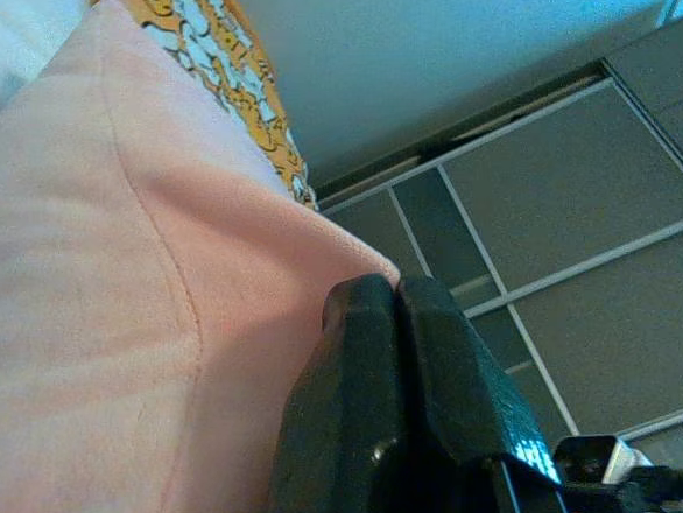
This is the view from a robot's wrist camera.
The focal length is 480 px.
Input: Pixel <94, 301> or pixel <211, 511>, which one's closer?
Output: Pixel <211, 511>.
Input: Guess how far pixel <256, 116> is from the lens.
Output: Roughly 941 millimetres.
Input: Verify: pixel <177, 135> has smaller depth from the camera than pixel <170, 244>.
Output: No.
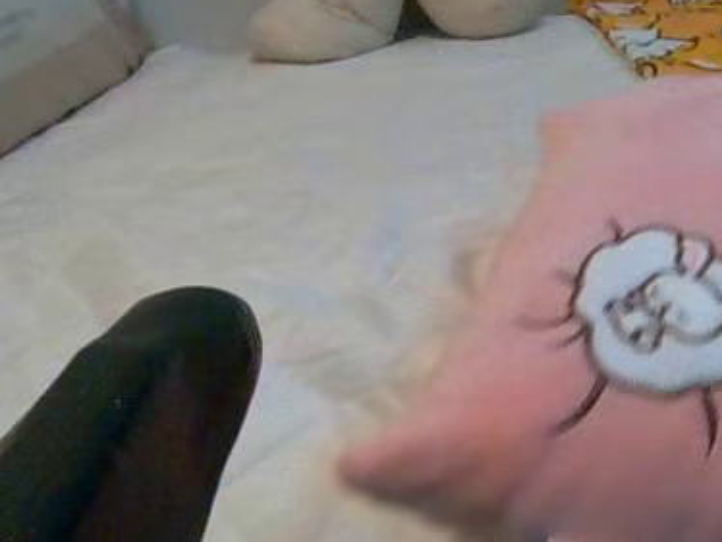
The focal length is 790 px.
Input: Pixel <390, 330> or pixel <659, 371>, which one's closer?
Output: Pixel <659, 371>.
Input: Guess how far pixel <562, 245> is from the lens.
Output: Roughly 309 millimetres.
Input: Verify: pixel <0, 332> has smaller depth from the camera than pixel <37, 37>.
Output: Yes.
